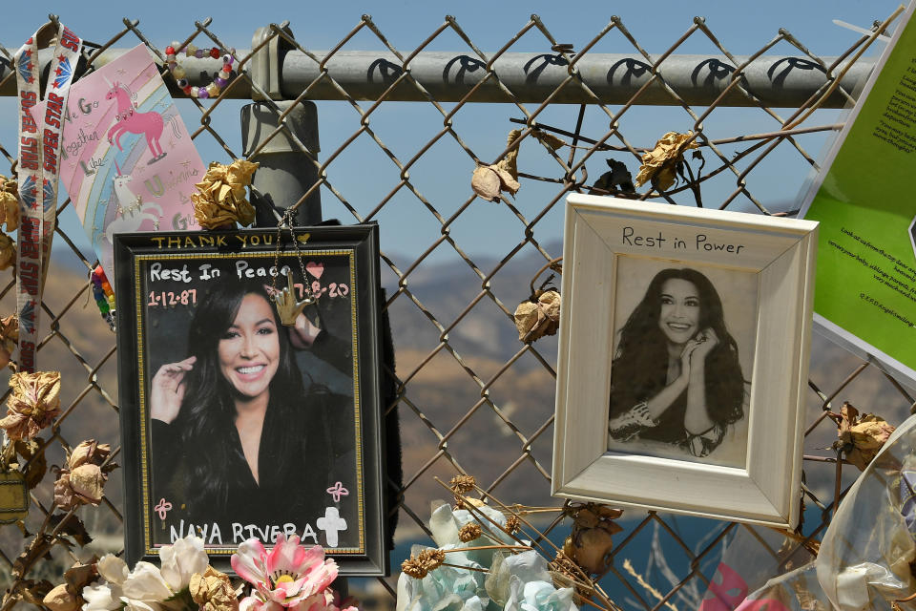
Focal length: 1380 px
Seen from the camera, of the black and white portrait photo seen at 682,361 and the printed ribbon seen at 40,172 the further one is the printed ribbon.
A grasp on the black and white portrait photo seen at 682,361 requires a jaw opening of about 0.11 m.
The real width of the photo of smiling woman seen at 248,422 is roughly 0.18 m.
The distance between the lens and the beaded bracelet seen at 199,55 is 1.23 m.
